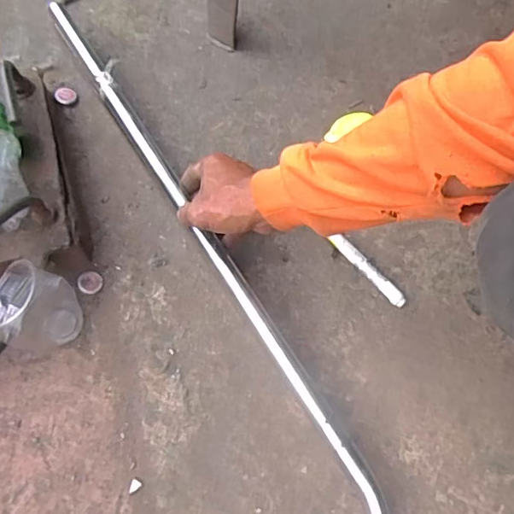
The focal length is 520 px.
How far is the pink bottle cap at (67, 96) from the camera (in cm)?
62.7
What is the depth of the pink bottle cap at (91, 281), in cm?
54.4
